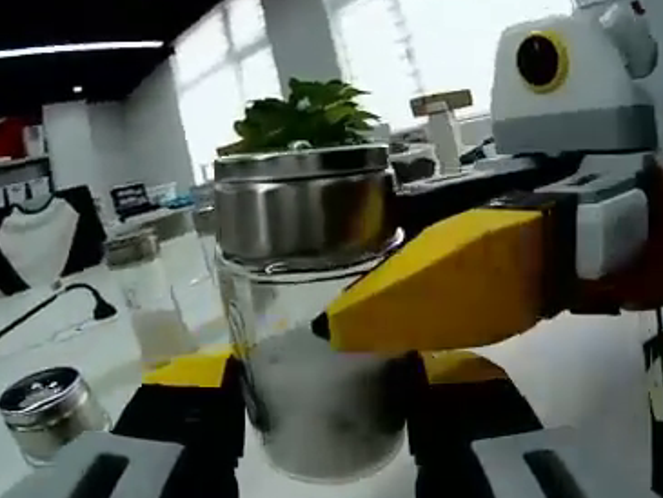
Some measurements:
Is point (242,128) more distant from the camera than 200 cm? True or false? False
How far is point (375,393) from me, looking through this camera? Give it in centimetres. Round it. It's 9 cm away.
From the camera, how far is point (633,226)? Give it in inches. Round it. The camera is 3 in from point (633,226).
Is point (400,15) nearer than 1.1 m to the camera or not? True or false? False
